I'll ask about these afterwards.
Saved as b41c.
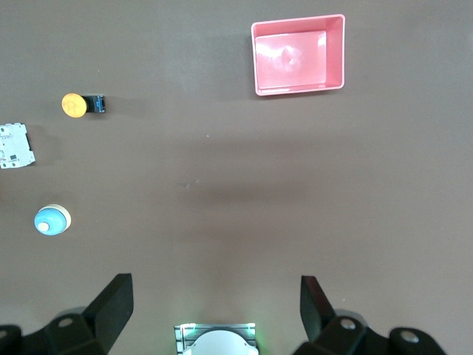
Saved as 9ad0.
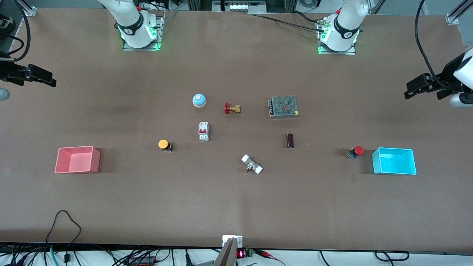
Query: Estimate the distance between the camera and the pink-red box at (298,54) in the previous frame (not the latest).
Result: Maybe 51.3 cm.
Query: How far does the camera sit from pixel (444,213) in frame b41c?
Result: Pixel (444,213) in frame b41c sits about 60.2 cm away.
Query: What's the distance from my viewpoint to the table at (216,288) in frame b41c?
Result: I'd estimate 65.2 cm.
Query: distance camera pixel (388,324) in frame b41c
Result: It's about 68.3 cm away.
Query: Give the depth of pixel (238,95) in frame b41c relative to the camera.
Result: About 53.4 cm from the camera.
